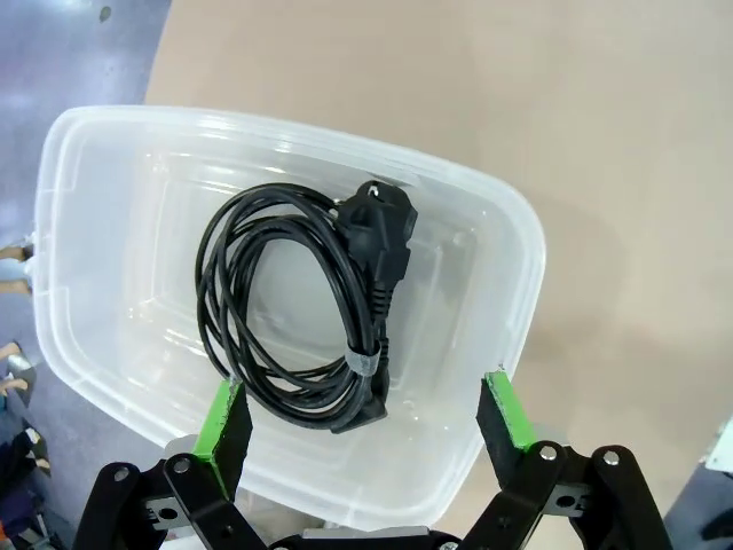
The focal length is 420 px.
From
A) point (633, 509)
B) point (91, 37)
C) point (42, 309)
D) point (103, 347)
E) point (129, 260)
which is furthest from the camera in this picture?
point (91, 37)

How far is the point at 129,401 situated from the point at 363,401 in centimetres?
17.1

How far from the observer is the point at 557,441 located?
0.322 feet

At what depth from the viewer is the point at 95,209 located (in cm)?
28.3

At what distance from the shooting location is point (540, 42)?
25.0cm

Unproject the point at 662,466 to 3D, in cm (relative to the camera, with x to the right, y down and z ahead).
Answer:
(27.6, 17.2, 28.8)

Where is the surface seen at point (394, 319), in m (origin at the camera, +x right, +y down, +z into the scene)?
(0.022, 0.028, 0.312)

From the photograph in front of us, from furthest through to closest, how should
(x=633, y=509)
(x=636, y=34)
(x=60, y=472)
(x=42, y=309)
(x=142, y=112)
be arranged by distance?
(x=60, y=472) → (x=42, y=309) → (x=636, y=34) → (x=142, y=112) → (x=633, y=509)

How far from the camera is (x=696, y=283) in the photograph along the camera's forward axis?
256 millimetres

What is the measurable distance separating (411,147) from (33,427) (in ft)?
9.467

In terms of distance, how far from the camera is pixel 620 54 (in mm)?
236

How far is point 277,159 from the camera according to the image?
0.300 m

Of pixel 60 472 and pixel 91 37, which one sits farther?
pixel 60 472

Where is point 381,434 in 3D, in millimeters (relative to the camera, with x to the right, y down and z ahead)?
(13, 123, 319)

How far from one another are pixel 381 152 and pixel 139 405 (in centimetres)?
23.9

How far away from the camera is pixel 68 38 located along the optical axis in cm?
133.9

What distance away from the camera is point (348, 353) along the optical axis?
222mm

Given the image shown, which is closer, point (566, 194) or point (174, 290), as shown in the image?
point (566, 194)

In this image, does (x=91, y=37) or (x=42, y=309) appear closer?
(x=42, y=309)

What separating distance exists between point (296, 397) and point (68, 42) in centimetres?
208.5

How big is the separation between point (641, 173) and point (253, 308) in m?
0.322

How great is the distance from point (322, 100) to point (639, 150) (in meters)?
0.242

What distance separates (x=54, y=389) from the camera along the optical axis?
1.763m
